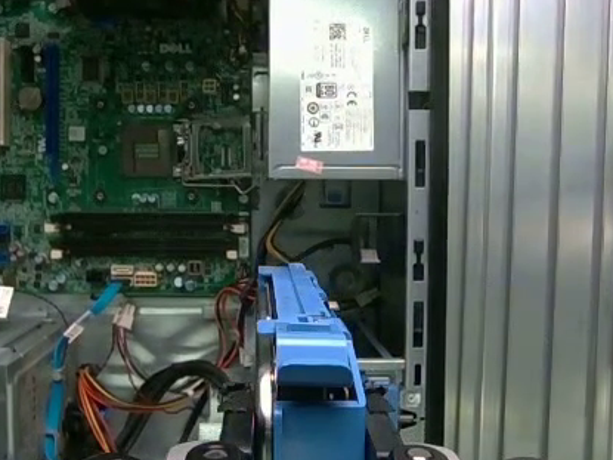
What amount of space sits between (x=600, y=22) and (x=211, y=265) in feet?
1.284

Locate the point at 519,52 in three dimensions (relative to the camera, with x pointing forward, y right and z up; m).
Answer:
(0.507, 0.181, 0.152)

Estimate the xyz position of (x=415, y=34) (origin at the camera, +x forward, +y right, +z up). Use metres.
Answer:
(0.328, 0.061, 0.110)

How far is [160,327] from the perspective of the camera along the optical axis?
48.5cm

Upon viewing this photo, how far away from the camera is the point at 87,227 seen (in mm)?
457

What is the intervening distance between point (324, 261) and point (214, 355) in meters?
0.121

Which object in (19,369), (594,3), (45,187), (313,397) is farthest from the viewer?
(594,3)

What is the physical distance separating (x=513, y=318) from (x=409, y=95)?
10.66 inches

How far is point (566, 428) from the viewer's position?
1.747 ft

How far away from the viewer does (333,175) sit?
339 mm

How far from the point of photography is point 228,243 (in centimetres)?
46.7

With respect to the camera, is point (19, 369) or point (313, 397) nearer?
point (313, 397)

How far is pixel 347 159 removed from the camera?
33.9cm

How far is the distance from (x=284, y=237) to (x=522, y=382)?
243 millimetres

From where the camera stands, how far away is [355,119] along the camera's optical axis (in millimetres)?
338

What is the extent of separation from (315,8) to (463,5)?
8.68 inches

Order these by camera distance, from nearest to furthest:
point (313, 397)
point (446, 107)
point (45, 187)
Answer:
point (313, 397) < point (446, 107) < point (45, 187)

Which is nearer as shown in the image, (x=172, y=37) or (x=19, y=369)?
(x=19, y=369)

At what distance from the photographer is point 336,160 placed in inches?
13.32

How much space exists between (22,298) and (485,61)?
0.434m

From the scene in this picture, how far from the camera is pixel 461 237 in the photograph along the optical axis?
51.3 centimetres

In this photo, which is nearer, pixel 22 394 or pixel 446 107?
pixel 446 107

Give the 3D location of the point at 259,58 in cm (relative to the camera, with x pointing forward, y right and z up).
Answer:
(46.6, -3.9, 13.9)
